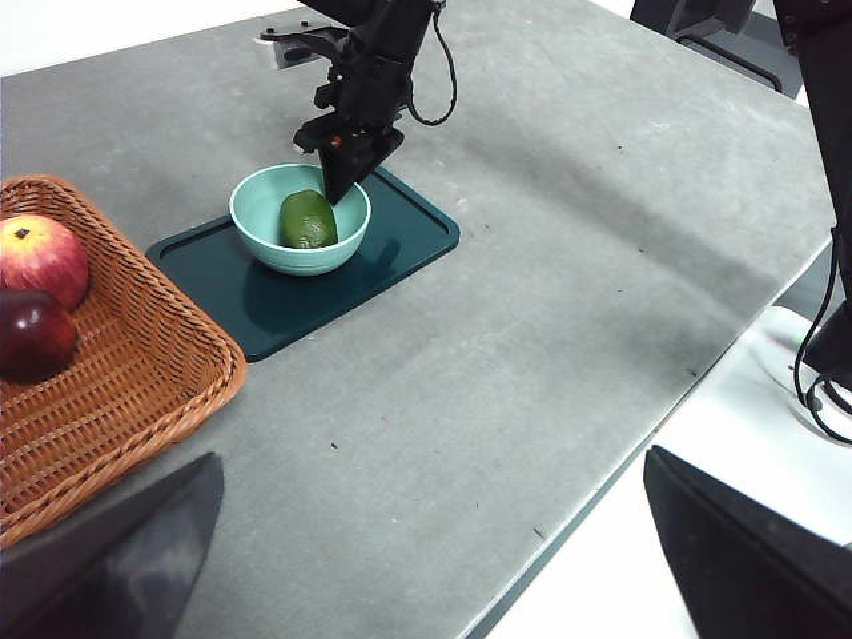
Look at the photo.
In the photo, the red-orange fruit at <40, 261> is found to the left of the gripper.
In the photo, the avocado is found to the left of the gripper.
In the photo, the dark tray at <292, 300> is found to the left of the gripper.
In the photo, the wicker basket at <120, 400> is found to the left of the gripper.
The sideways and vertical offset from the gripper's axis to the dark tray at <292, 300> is 5.0 inches to the left and 3.9 inches down.
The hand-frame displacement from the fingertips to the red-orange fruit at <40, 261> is 11.3 inches to the left, 1.7 inches down and 12.6 inches forward.
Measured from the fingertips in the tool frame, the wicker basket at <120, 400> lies 9.0 inches to the left, 5.4 inches down and 11.3 inches forward.
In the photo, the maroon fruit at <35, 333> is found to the left of the gripper.
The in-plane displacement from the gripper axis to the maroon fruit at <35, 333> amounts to 10.7 inches to the left and 3.2 inches down.
